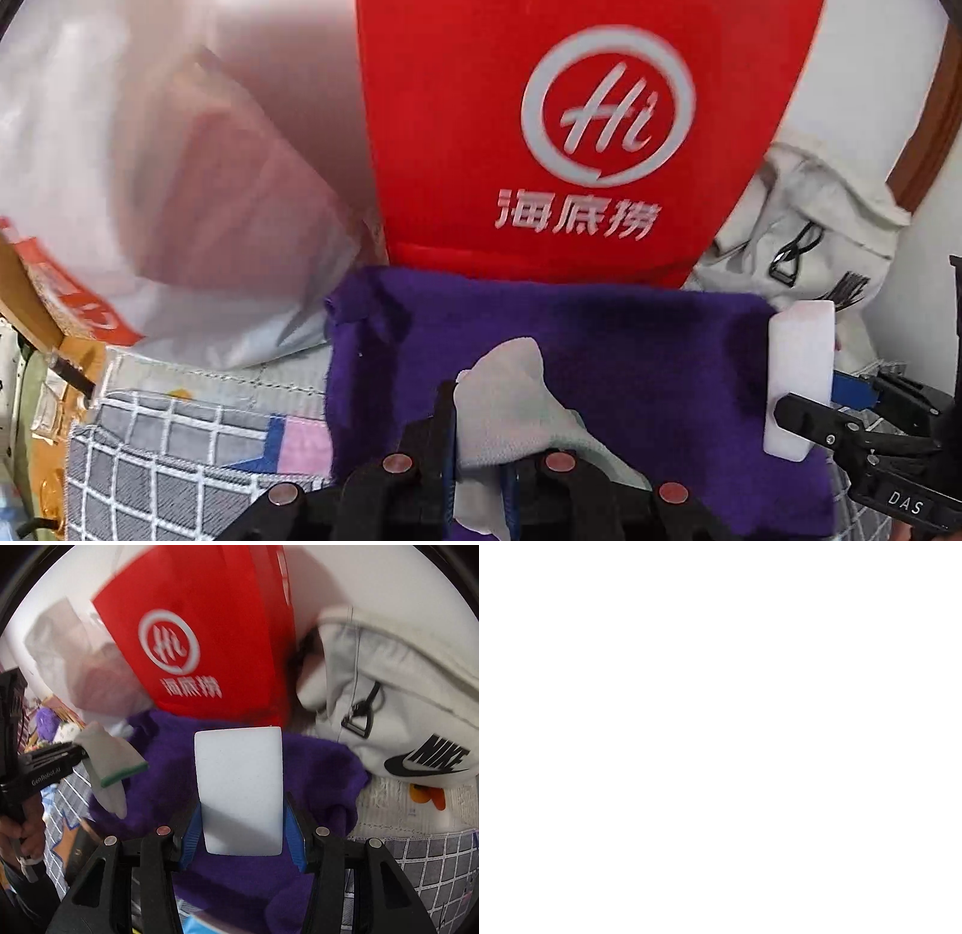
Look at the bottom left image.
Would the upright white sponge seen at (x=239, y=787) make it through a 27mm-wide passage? no
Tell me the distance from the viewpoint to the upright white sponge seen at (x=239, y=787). 4.0in
